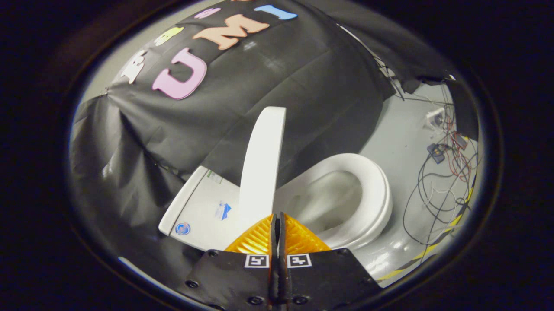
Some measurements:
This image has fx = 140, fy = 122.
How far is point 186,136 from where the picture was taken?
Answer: ~0.612 meters
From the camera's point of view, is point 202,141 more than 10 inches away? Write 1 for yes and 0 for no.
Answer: 1
